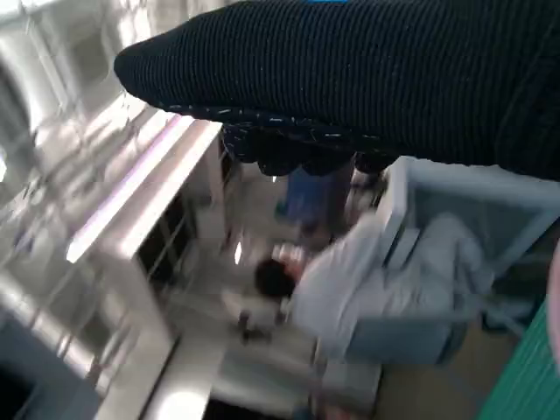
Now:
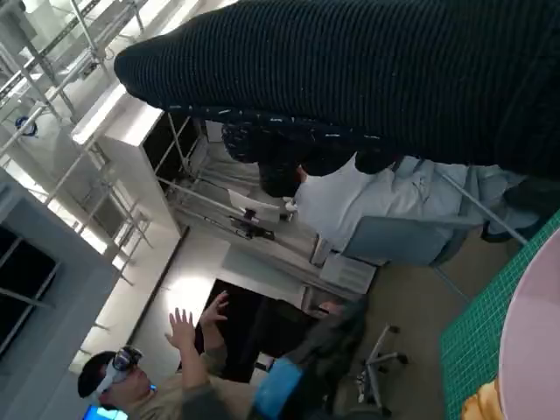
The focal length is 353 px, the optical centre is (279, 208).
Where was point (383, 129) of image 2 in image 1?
on the gripper
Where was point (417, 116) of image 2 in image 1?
on the gripper
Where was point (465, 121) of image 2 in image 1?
on the gripper
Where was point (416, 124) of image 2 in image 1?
on the gripper
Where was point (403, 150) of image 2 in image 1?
on the gripper
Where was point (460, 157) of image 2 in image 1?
on the gripper
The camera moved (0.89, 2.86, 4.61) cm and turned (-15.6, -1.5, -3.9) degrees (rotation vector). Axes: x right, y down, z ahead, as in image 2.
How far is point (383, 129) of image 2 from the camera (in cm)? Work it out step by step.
Match in image 1: it moves with the camera, so can't triangulate
Depth ≈ 7.6 cm
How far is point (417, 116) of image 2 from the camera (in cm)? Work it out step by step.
Match in image 1: it moves with the camera, so can't triangulate
Depth ≈ 7.3 cm
